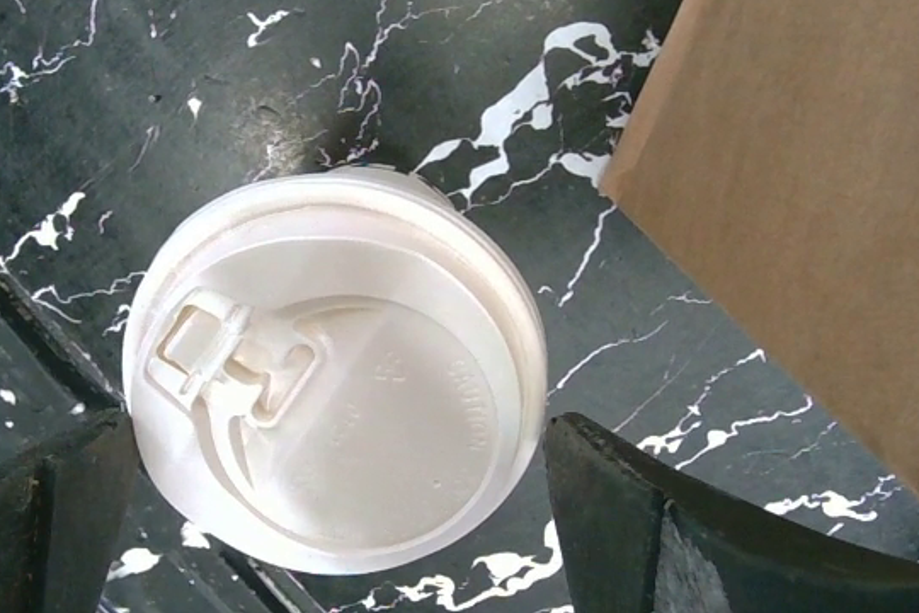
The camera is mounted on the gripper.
Q: Estimate depth: the white sip lid. Round it. Answer in a sentence.
A: The white sip lid appears at a camera distance of 6 inches.
Q: is the white sip lid over 5.9 inches wide
Write 1 for yes and 0 for no.
A: 0
Q: From where this photo was taken, how far away is the brown paper bag? Round it. Answer in a sentence.
A: As far as I can tell, the brown paper bag is 4 inches from the camera.
Q: what's the real distance the white sip lid at pixel (334, 355) to the brown paper bag at pixel (851, 167)
Round it. Answer in a sentence.
A: The distance from the white sip lid at pixel (334, 355) to the brown paper bag at pixel (851, 167) is 4 inches.
